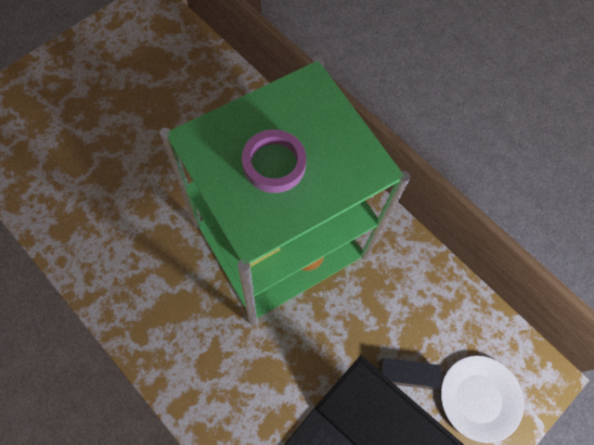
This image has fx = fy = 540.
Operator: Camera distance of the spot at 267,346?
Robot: ~47 in
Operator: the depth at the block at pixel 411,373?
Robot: ~45 in
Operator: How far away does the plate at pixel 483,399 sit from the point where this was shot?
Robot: ~46 in
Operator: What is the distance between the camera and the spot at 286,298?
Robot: ~48 in
